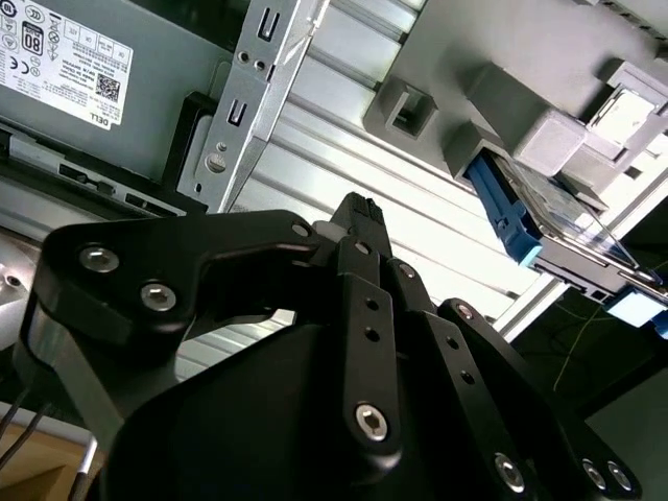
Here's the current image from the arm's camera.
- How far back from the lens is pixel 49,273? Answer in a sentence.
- Pixel 49,273 sits 6.9 cm from the camera.
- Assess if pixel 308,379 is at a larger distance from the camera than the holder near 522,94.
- no
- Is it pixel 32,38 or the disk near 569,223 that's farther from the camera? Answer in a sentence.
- Of pixel 32,38 and the disk near 569,223, the more distant from the viewpoint is the disk near 569,223.
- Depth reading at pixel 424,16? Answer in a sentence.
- From the lens, pixel 424,16 is about 29.8 cm away.
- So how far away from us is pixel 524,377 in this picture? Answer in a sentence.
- The camera is separated from pixel 524,377 by 9.9 cm.
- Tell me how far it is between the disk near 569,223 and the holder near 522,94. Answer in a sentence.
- Measured in 3D, the distance from the disk near 569,223 to the holder near 522,94 is 8.5 cm.
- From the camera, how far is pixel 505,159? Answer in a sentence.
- The depth at pixel 505,159 is 31.7 cm.
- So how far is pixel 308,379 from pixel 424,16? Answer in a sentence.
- In the real scene, pixel 308,379 and pixel 424,16 are separated by 30.3 cm, point to point.
